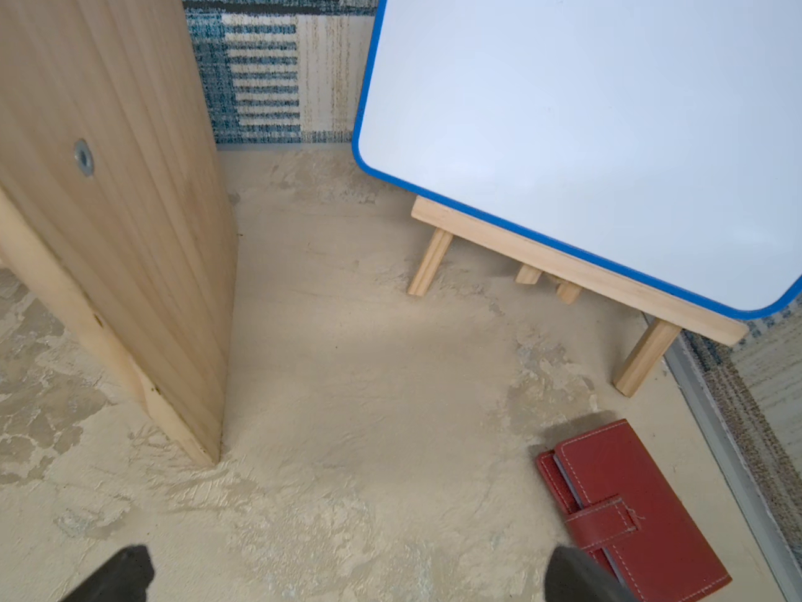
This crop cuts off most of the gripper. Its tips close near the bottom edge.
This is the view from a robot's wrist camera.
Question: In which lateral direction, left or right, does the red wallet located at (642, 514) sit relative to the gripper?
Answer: right

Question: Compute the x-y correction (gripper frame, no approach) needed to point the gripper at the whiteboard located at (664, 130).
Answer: right 181 mm, up 79 mm

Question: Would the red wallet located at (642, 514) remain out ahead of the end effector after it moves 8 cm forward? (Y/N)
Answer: Y

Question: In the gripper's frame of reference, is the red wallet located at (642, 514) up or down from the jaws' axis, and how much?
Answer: down 131 mm

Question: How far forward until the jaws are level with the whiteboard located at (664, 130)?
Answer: 205 mm

